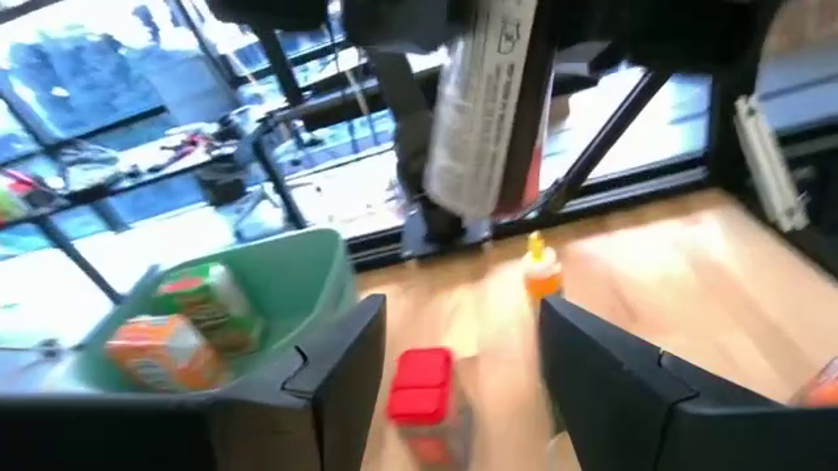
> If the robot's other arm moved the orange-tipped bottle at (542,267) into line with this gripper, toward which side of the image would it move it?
Left.
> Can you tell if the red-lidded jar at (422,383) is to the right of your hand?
No.
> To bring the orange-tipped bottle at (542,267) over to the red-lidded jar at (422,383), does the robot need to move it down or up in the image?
Down.
